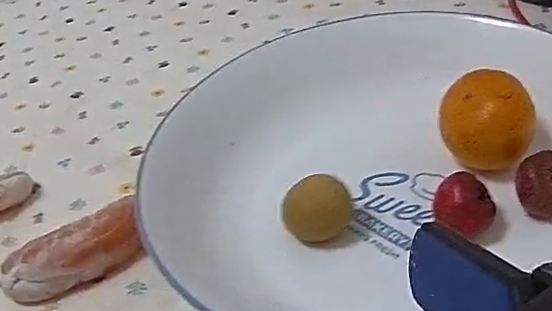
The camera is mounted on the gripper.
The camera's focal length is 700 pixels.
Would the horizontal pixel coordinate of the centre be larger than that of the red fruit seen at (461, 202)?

No

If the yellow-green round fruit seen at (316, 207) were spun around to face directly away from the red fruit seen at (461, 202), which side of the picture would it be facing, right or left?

Left

